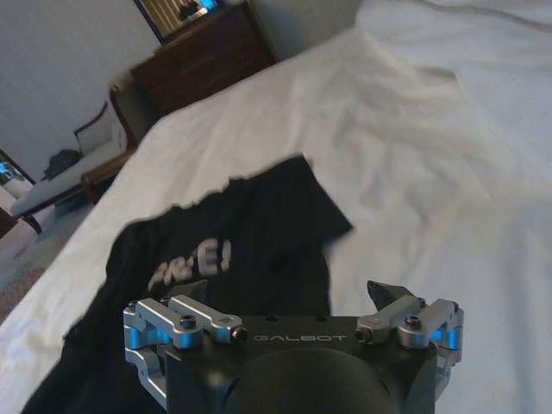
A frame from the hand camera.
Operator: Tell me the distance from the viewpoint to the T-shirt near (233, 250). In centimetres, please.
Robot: ~55.4 centimetres
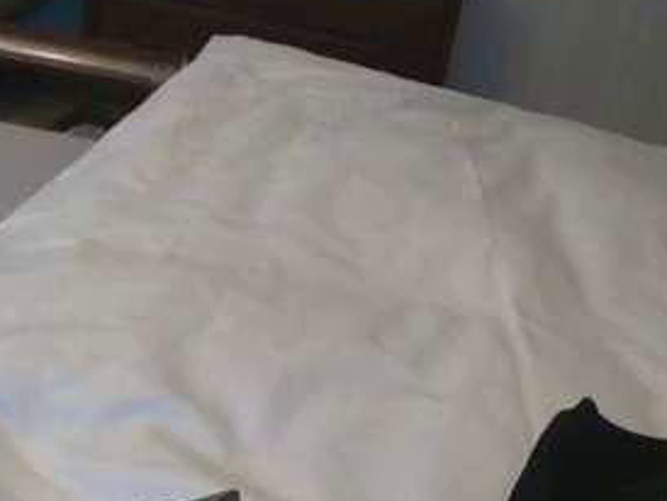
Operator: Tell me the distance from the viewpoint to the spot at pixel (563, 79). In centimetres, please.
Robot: ~353.9 centimetres
